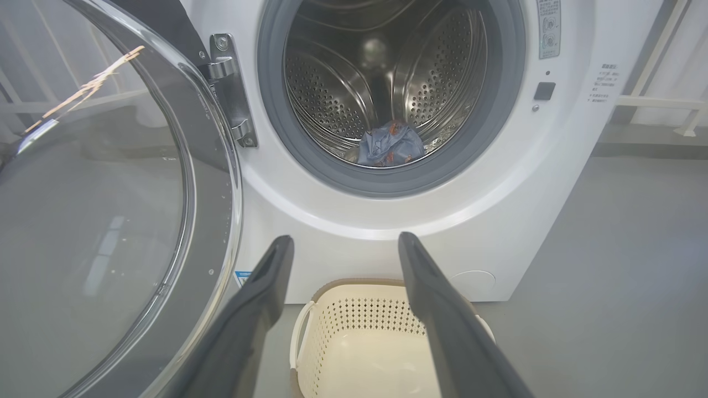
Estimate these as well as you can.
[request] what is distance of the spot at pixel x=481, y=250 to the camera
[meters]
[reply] Somewhere near 0.465 m.
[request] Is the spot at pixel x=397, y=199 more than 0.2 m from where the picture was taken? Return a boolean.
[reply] true
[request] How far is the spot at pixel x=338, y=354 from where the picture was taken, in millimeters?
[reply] It's roughly 497 mm from the lens.
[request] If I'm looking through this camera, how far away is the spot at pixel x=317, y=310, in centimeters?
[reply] Its depth is about 45.5 cm.
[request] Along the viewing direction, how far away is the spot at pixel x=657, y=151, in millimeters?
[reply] About 1127 mm.
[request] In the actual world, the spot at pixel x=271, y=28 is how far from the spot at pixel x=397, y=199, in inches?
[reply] Estimated: 11.1 in.
